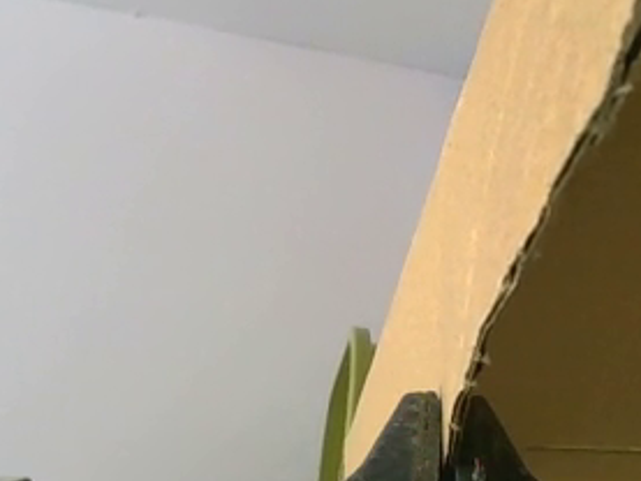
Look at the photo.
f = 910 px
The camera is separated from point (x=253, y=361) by 31 in.
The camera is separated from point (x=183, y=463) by 30 in.
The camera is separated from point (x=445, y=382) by 6 in.
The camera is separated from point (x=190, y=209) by 33 in.
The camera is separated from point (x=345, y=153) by 34 in.
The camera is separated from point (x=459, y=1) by 30 in.
